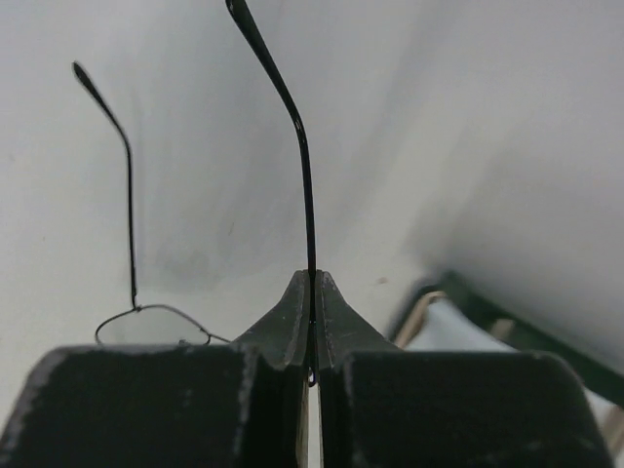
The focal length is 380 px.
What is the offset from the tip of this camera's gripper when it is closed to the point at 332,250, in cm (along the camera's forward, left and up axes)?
(10.4, -1.2, 0.8)

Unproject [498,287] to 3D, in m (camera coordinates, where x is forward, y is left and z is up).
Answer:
(0.254, -0.122, -0.034)

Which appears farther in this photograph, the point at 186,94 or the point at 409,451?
the point at 186,94

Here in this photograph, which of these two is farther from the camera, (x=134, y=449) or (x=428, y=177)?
(x=428, y=177)

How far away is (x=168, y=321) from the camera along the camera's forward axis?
0.260m

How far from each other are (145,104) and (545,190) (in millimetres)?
269

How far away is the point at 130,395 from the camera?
0.032m

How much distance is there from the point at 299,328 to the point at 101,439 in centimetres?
6.2

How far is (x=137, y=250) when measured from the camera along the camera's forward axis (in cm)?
25.6

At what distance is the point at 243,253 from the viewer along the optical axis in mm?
255

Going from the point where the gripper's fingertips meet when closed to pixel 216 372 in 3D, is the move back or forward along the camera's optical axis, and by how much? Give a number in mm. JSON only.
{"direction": "back", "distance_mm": 117}

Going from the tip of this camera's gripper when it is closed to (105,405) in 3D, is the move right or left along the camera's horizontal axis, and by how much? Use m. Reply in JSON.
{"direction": "left", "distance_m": 0.016}

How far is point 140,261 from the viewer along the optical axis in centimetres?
25.7

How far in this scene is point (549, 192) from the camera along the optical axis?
249 millimetres

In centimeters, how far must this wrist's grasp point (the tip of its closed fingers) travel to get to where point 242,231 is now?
11.7

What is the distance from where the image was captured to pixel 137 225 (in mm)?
255

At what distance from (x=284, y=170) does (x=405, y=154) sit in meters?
0.080

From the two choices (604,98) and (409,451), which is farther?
(604,98)

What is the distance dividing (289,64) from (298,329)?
0.675 ft

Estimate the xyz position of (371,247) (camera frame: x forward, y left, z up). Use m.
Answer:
(0.253, -0.037, -0.007)

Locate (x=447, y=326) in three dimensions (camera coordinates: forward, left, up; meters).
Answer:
(0.255, -0.088, -0.060)

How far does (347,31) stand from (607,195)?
20.1 centimetres

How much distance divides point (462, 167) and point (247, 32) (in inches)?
6.49

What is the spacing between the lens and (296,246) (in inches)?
10.00

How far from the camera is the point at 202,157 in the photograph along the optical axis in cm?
25.1
